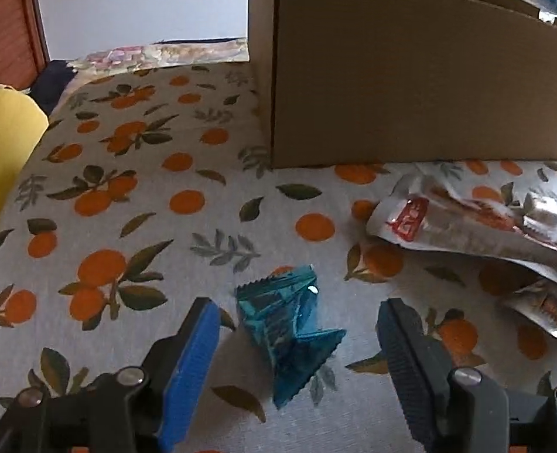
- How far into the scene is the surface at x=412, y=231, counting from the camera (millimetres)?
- 185 mm.
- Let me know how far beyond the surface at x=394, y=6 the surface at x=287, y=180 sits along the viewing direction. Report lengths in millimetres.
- 71 mm more distance.
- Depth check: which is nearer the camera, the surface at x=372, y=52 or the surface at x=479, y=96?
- The surface at x=372, y=52 is in front.
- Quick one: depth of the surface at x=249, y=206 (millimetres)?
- Depth: 207 mm.
